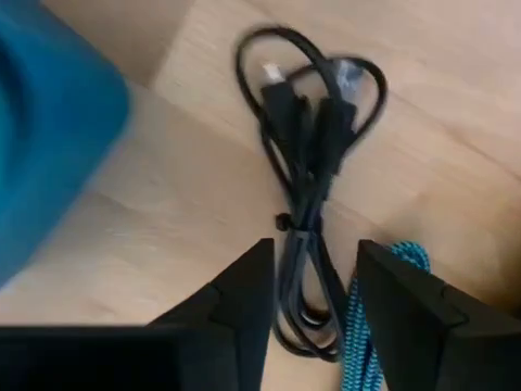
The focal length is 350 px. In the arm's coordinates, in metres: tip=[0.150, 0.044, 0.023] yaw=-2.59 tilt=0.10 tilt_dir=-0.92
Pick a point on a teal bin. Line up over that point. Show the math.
Teal bin: at (35, 97)
Spot straight below the gripper: (313, 219)
Error right in the picture ≈ -0.062 m
Error up in the picture ≈ 0.046 m
Picture right, in the arm's axes = (cos(yaw), sin(yaw)) = (cos(-2.59), sin(-2.59)) = (-0.852, -0.524)
Picture up, in the arm's axes = (-sin(yaw), cos(yaw)) = (0.524, -0.852)
Move = error right · picture right + error up · picture up = -0.062 · (-0.852, -0.524) + 0.046 · (0.524, -0.852) = (0.077, -0.007) m
Target = tip + move = (0.150, 0.044) + (0.077, -0.007) = (0.227, 0.037) m
Length of the move = √(0.077² + (-0.007)²) = 0.077 m
Lined up to begin with (within 0.02 m)? 0.077 ≥ 0.02, so no
